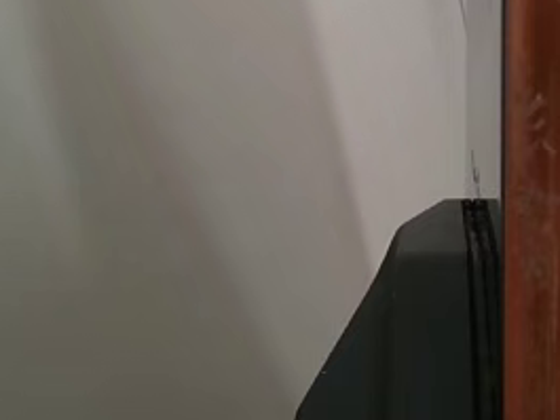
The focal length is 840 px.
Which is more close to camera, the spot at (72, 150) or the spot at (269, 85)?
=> Going with the spot at (72, 150).
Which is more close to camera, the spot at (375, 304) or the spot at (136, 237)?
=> Going with the spot at (375, 304).
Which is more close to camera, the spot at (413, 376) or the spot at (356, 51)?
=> Going with the spot at (413, 376).
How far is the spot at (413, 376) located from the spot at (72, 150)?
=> They're about 6.1 centimeters apart.
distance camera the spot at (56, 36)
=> I'd estimate 11.3 centimeters.
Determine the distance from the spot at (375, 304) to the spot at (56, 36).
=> About 6.2 centimeters, straight-line.
